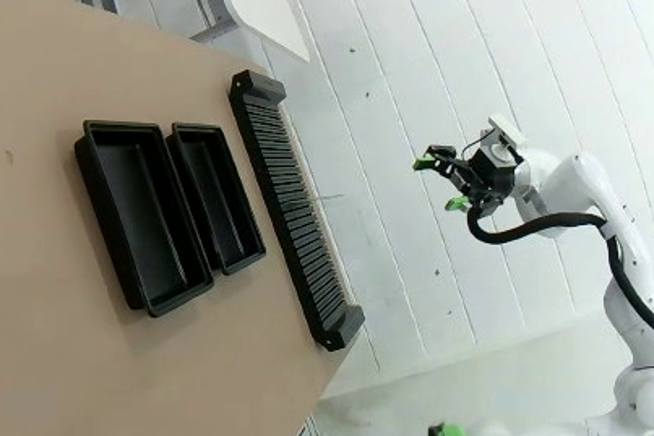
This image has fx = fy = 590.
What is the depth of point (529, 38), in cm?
180.8
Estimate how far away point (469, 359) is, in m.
2.056
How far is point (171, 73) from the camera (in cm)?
74.7
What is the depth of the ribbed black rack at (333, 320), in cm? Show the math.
Actual size ≈ 47.1 cm
Edges: (248, 71), (344, 345)
Size in the image = √((344 - 248)² + (345 - 71)²) = 290 px
Distance from the camera = focal length · actual size / size in the image = 590 · 47.1 / 290 = 95.8 cm
